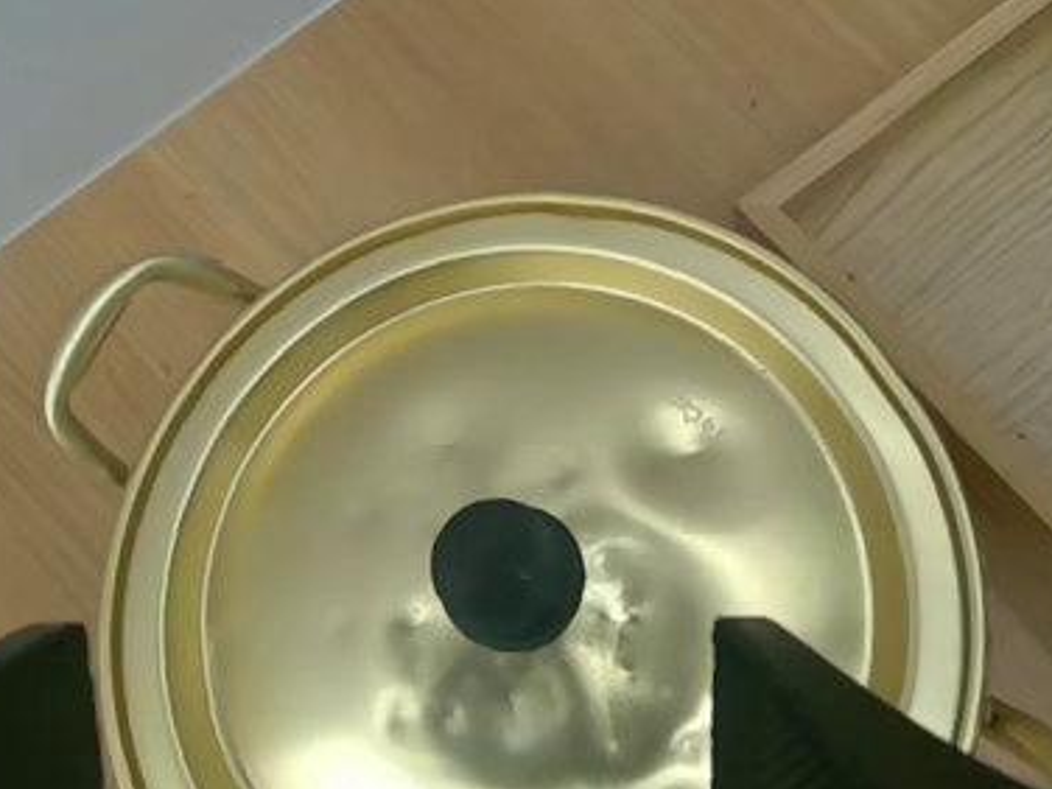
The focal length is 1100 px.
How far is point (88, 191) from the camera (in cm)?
34.4
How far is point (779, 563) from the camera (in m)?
0.21
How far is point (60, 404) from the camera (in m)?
0.22
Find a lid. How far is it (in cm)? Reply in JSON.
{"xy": [630, 437], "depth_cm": 22.1}
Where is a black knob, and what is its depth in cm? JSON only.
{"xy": [507, 566], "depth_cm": 18.6}
